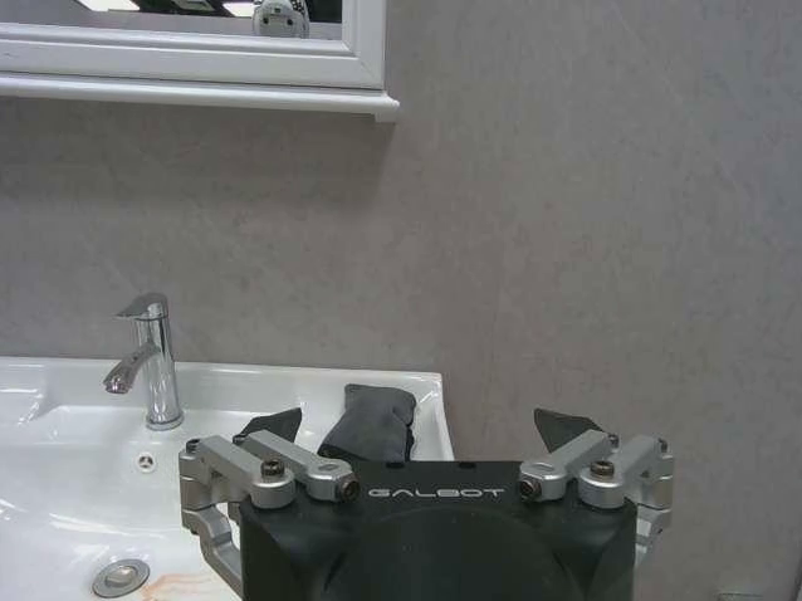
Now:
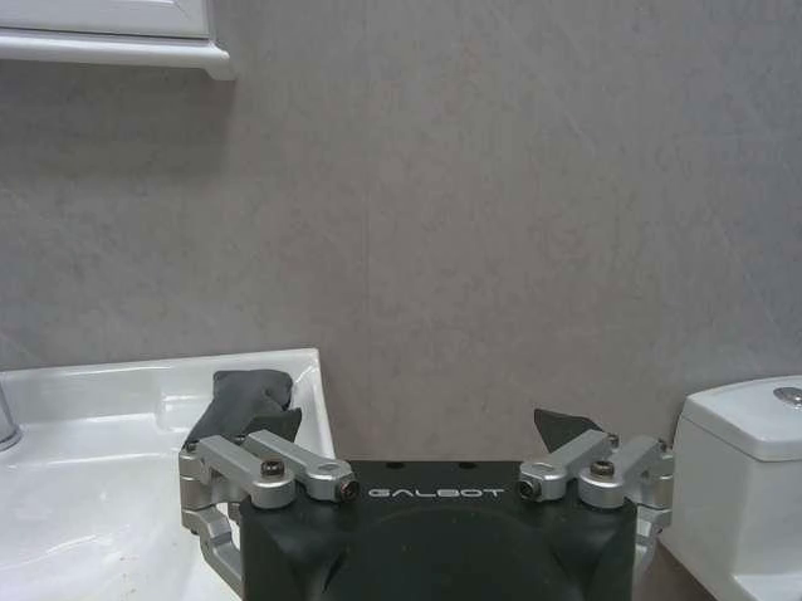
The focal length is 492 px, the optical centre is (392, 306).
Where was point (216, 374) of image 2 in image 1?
[347, 386]
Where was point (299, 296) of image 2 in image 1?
[429, 322]
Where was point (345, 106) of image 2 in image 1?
[491, 148]
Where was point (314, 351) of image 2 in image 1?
[438, 376]
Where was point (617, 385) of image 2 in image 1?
[753, 450]
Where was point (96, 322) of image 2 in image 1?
[251, 327]
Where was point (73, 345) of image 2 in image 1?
[230, 345]
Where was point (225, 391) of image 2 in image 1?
[356, 404]
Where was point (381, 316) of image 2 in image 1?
[505, 348]
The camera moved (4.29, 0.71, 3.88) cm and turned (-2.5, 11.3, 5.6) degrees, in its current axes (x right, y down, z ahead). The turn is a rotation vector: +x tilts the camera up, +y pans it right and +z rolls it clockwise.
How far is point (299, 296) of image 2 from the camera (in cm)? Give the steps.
Same point in image 1: (429, 322)
Lens distortion: small
Without the rotation = (429, 322) rotated by (2.5, -11.3, -5.6) degrees = (332, 302)
Disparity in x = 332 - 299 = 33 px
Pixels from centre = 332 - 392 = -60 px
Depth = (focal length × move right - pixels from centre × move ahead) / disparity = (492 × 4.29 - (-60) × 3.88) / 33 = (2110.68 - (-232.8)) / 33 = 2343.48 / 33 = 71.0 cm
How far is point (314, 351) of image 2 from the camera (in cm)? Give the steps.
Same point in image 1: (438, 376)
Lens distortion: small
Without the rotation = (438, 376) rotated by (2.5, -11.3, -5.6) degrees = (346, 354)
Disparity in x = 346 - 314 = 32 px
Pixels from centre = 346 - 392 = -46 px
Depth = (focal length × move right - pixels from centre × move ahead) / disparity = (492 × 4.29 - (-46) × 3.88) / 32 = (2110.68 - (-178.48)) / 32 = 2289.16 / 32 = 71.5 cm
